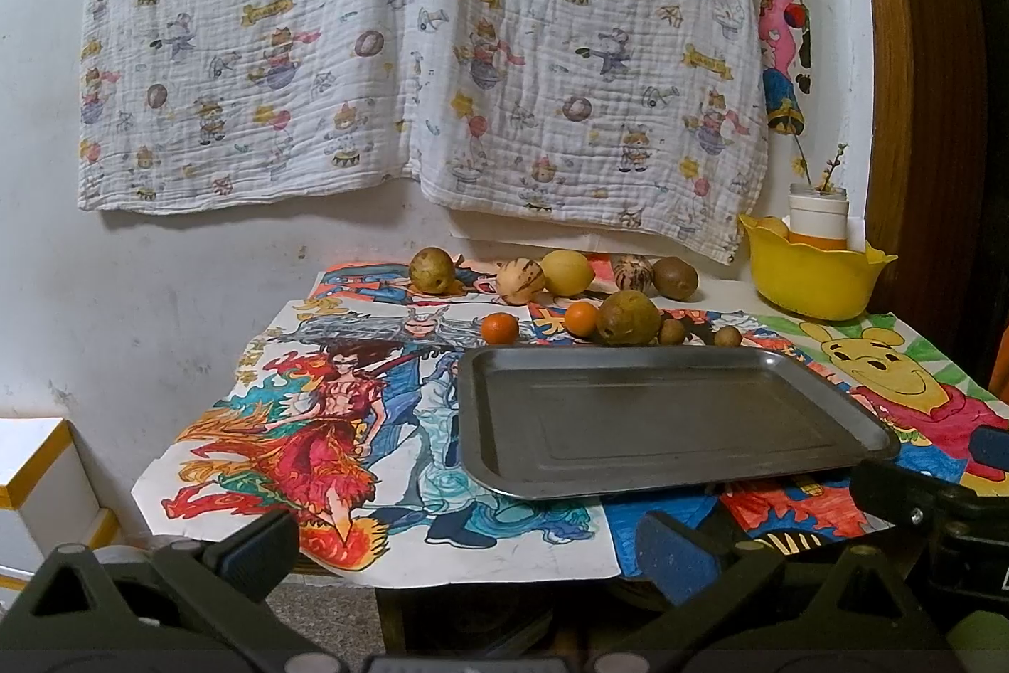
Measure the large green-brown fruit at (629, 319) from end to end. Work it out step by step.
True size: about 4.7 cm
Edges: (629, 290), (629, 345)
Size in pixels = 345 - 290 = 55 px
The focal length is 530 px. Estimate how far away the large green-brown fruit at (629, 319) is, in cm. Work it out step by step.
Depth = focal length * true size / size in pixels = 530 * 4.7 / 55 = 45.3 cm
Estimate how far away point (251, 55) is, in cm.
53.9
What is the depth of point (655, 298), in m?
0.61
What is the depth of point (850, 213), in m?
0.61
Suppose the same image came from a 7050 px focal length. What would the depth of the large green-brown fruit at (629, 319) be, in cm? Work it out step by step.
Depth = focal length * true size / size in pixels = 7050 * 4.7 / 55 = 602.5 cm
